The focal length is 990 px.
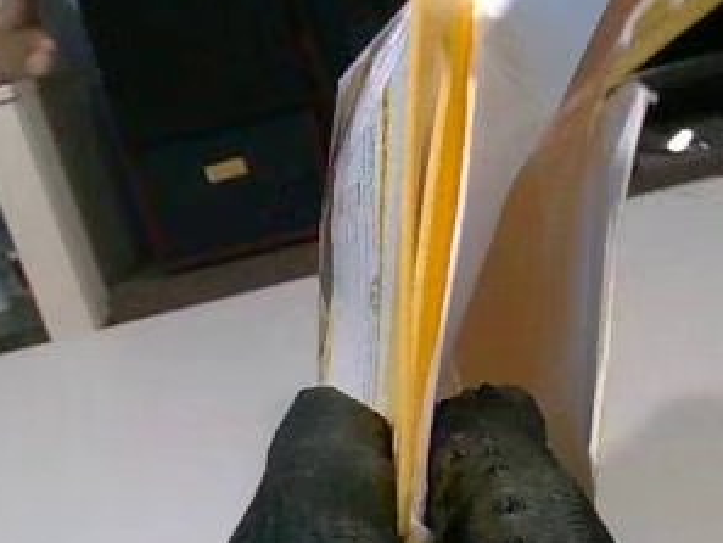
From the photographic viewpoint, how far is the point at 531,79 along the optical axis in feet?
0.309

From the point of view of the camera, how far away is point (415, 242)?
0.088m

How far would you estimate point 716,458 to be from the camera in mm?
372

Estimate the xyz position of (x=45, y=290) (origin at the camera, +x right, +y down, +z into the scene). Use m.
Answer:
(-0.401, 0.026, 1.234)

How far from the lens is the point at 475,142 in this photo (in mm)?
89

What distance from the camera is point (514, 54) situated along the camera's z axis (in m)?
0.093

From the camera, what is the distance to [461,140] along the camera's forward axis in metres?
0.089

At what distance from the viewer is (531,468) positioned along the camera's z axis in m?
0.077

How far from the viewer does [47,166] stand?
1.217 metres

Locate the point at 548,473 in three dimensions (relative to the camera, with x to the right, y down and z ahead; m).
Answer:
(0.015, 0.016, 0.077)

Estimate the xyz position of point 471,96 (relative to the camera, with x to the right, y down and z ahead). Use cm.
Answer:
(1.0, -1.6, 9.0)

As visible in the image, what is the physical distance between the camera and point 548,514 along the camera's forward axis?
2.78 inches
